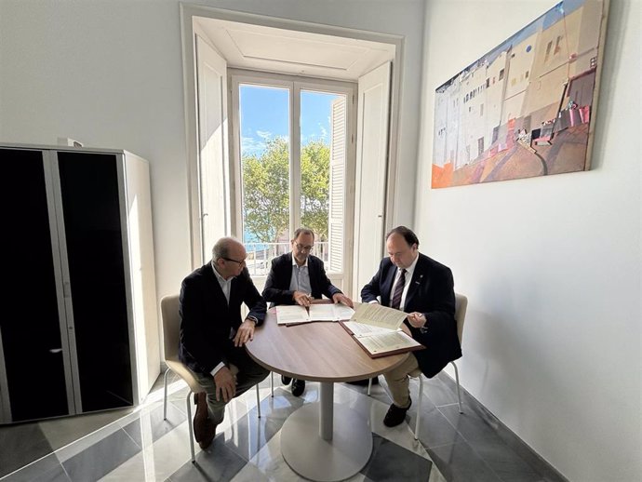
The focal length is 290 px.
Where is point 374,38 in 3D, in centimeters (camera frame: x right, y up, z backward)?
(43, 163, -234)

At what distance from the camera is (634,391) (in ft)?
3.67

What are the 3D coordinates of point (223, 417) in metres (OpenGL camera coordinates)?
(-0.59, -1.07, -1.77)

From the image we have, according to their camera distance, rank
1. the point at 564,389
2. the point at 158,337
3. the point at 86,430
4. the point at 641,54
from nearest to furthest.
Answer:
the point at 641,54 < the point at 564,389 < the point at 86,430 < the point at 158,337

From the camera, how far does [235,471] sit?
57.9 inches

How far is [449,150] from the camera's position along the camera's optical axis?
209 centimetres

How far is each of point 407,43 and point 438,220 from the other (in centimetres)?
150

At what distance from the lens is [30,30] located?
6.12 ft

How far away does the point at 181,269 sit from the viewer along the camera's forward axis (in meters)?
2.25

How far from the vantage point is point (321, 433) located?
1.58m

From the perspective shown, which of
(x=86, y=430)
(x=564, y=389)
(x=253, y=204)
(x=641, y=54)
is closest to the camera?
(x=641, y=54)

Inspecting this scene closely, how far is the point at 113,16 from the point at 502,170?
107 inches

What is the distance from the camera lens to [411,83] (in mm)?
2480

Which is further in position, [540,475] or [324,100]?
[324,100]

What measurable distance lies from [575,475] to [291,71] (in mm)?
3414

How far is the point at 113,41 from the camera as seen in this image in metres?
1.98

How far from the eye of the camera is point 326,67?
8.92ft

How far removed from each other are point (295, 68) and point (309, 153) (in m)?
0.79

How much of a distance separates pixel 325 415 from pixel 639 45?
81.9 inches

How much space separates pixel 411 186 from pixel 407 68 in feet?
3.24

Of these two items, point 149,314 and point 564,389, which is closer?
point 564,389

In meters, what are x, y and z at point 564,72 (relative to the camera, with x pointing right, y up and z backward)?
(1.09, 0.75, -1.29)

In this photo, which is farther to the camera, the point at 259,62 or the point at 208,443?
the point at 259,62
